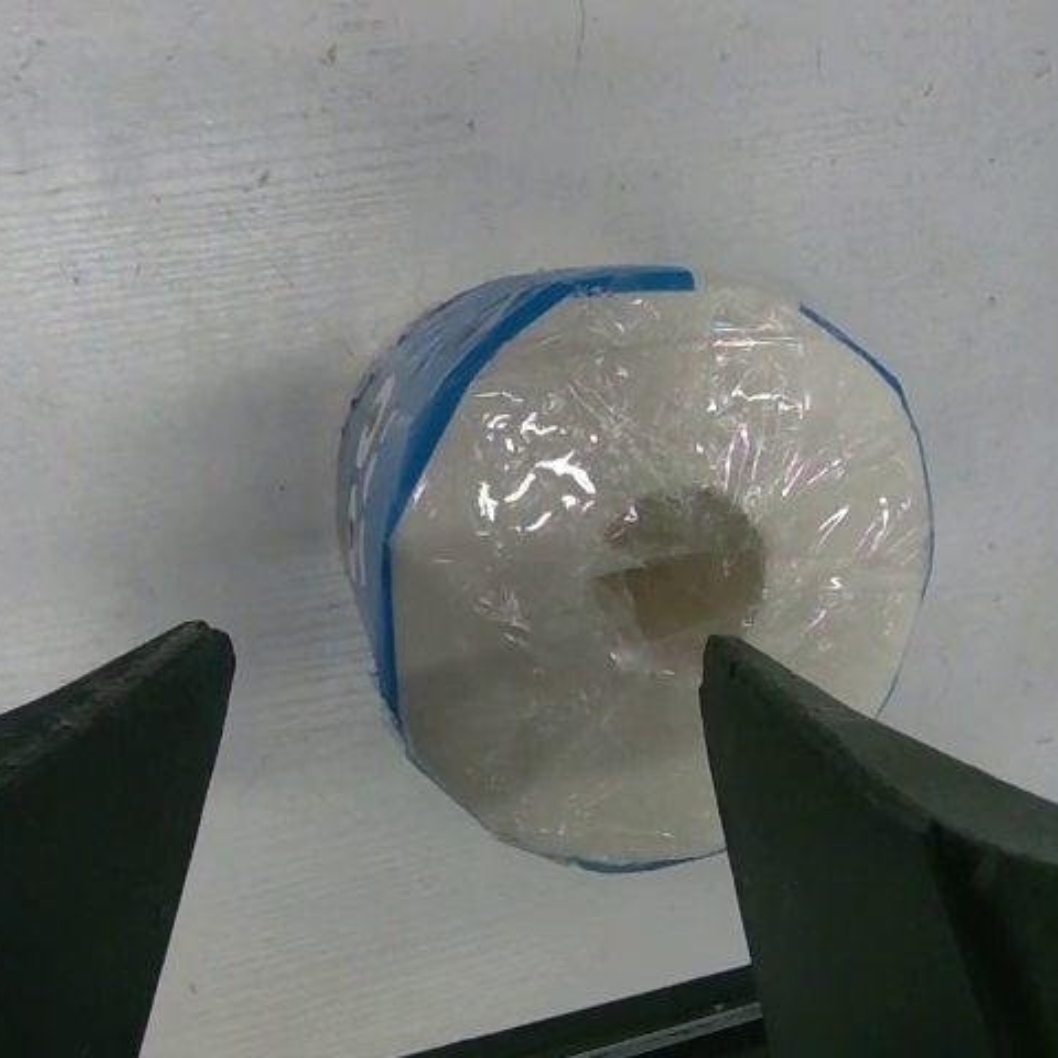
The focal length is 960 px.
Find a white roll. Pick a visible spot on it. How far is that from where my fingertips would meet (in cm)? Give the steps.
Where the fingertips would meet: pixel (460, 650), depth ≈ 14.9 cm
White roll: pixel (638, 472), depth ≈ 16.0 cm
Forward = object depth − fingertip depth = 16.0 − 14.9 = 1.1 cm
Right of the fingertips ≈ 2.9 cm
Down from the fingertips ≈ -2.8 cm
Straight-line distance = √(forward² + right² + down²) = √(1.1² + 2.9² + (-2.8)²) = 4.2 cm
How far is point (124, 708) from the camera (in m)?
0.109
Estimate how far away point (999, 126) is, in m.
0.275
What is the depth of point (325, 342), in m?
0.248
